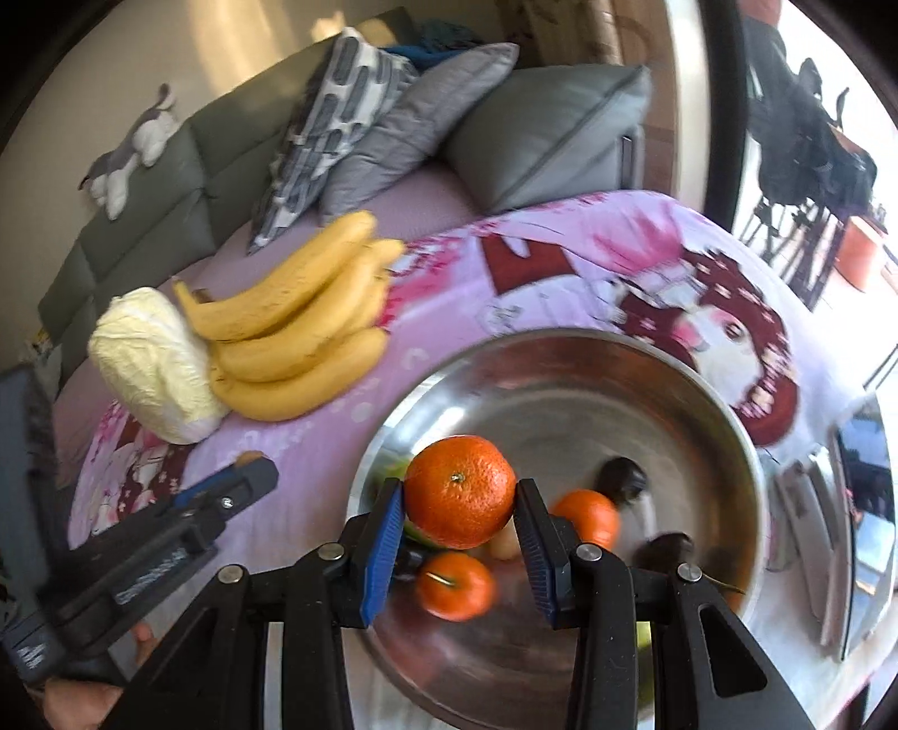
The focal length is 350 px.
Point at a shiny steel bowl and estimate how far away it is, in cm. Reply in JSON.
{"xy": [729, 427], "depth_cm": 14.7}
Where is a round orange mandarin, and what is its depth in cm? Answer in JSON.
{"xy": [458, 490], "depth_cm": 10.7}
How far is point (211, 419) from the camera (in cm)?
27.4
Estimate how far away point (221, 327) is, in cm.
22.6
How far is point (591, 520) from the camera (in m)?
0.145
